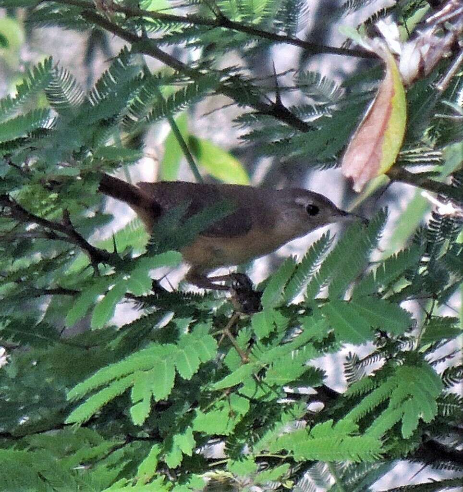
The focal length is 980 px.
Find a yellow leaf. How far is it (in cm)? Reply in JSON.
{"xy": [378, 129], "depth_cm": 36.1}
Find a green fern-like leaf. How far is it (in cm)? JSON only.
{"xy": [346, 259], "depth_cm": 45.7}
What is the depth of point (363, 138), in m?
0.360
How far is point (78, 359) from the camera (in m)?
0.478
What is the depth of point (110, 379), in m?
0.431
